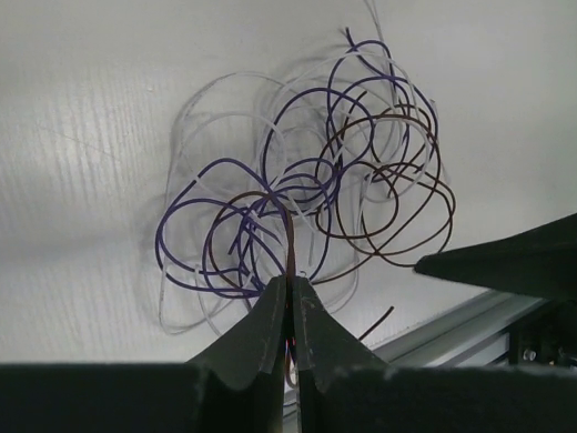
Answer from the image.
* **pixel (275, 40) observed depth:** 9.6 inches
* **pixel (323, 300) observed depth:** 11.3 inches
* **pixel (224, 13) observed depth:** 8.8 inches
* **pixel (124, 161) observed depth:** 8.1 inches
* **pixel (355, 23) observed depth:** 10.7 inches
